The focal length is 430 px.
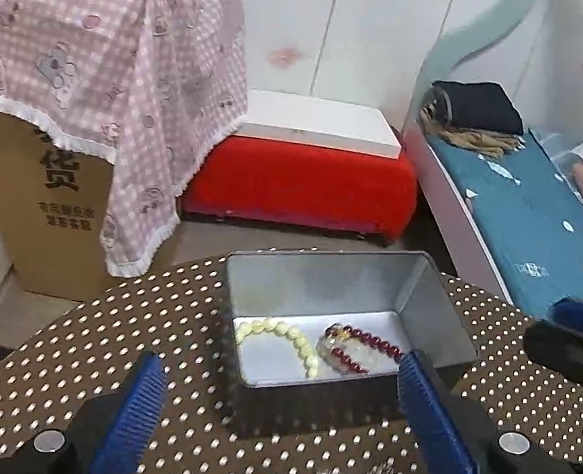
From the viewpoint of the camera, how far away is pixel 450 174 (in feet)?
4.015

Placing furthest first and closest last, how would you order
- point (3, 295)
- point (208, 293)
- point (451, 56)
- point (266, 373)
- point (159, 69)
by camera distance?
point (451, 56) > point (3, 295) > point (159, 69) > point (208, 293) > point (266, 373)

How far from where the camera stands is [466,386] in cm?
29.4

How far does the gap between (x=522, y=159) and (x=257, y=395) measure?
1.507 meters

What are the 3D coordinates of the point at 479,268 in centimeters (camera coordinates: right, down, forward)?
(46.9, 7.7, 99.7)

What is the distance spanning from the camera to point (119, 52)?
0.658 meters

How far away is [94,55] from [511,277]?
38.24 inches

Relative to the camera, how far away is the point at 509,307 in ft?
1.210

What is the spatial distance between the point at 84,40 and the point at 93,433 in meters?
0.761

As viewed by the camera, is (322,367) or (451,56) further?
(451,56)

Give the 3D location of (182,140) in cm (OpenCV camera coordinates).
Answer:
(-24.2, -21.5, 91.8)

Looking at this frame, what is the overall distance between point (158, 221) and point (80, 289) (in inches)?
17.51

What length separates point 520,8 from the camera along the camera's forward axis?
125.7cm

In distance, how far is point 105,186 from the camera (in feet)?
2.892

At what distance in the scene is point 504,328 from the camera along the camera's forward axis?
347 millimetres

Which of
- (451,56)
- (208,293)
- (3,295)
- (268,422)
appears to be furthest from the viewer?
(451,56)

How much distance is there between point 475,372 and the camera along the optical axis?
12.04 inches

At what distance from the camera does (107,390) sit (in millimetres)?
243

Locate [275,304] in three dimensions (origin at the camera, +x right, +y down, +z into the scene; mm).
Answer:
(-11, 48, 302)

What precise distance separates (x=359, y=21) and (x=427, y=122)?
425 mm

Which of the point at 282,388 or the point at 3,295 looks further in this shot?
the point at 3,295

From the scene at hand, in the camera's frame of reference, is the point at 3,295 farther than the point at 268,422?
Yes

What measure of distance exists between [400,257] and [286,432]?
14.0 cm
